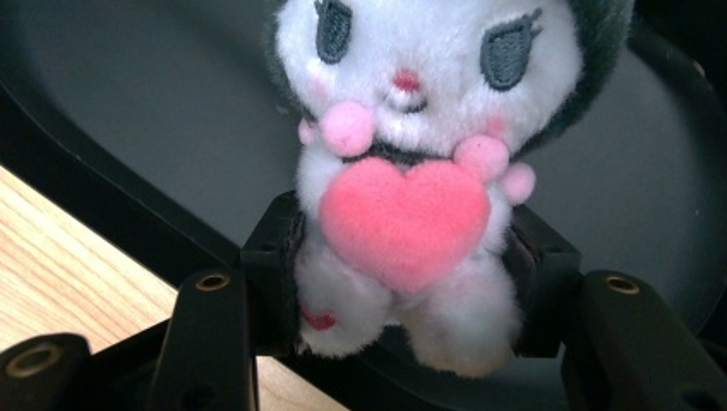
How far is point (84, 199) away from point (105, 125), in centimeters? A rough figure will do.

Approximately 3 centimeters.

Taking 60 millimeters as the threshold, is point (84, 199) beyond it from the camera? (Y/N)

Y

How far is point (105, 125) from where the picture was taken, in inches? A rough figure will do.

That's 5 inches.

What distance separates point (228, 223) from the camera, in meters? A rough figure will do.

0.13 meters or so.

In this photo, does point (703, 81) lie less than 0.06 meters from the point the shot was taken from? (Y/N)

N

